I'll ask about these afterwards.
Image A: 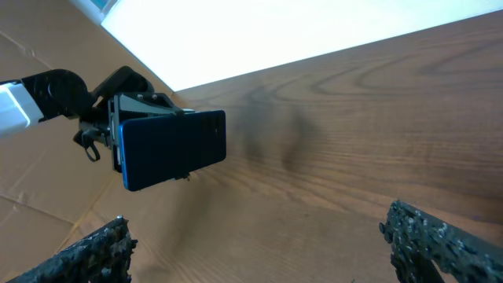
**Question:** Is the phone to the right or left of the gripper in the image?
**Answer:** left

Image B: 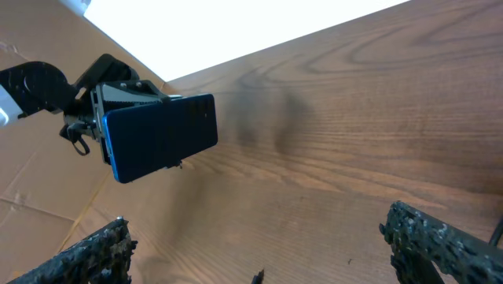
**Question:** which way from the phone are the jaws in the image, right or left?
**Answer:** right

